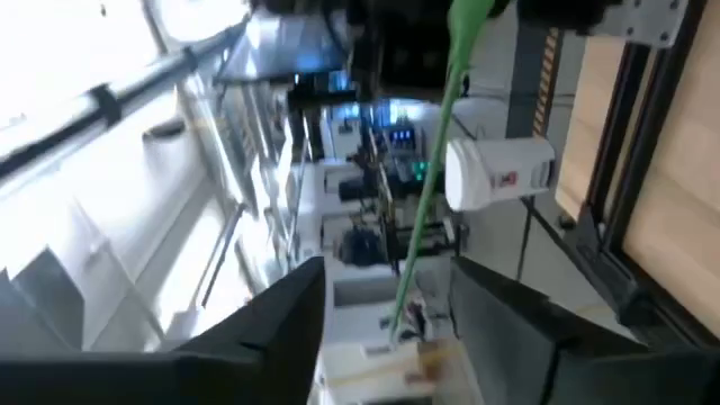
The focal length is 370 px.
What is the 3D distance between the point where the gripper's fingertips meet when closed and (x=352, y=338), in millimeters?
5461

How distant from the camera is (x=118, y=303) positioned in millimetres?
2761

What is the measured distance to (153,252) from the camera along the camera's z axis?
3.28 m

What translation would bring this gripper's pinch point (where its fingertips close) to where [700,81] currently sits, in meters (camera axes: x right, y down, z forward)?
(0.344, -0.150, 0.269)

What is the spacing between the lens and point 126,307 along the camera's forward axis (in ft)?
9.30

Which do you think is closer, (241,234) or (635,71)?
(635,71)

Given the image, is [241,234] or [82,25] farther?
[241,234]

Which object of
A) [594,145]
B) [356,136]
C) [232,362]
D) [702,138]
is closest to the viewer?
[232,362]

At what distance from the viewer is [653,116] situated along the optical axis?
42.5 cm

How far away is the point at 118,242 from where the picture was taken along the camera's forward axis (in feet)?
9.37

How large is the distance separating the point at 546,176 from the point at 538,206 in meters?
0.46

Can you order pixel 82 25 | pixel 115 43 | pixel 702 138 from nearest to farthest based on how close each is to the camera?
1. pixel 702 138
2. pixel 82 25
3. pixel 115 43

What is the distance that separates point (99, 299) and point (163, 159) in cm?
157.9

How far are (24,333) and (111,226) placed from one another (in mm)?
1041

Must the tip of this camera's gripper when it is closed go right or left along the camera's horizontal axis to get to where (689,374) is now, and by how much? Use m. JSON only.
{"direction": "right", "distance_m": 0.025}

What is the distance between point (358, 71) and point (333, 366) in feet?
18.19

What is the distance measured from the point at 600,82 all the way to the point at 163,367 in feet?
2.04

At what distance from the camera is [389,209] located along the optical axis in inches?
185.02

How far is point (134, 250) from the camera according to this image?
302.8cm

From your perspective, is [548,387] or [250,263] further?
[250,263]

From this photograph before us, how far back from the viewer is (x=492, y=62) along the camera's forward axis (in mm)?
3008

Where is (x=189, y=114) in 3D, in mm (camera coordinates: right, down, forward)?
(-1987, -1055, 4156)

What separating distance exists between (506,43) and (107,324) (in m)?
3.59

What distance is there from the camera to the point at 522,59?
8.311 feet

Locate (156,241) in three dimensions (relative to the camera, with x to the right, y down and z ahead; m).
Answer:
(-1.913, 0.326, 3.363)

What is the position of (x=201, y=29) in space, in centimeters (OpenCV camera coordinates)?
(-157.6, -172.7, 353.9)

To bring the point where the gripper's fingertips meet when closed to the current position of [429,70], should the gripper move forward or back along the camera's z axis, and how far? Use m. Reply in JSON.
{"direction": "forward", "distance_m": 0.101}
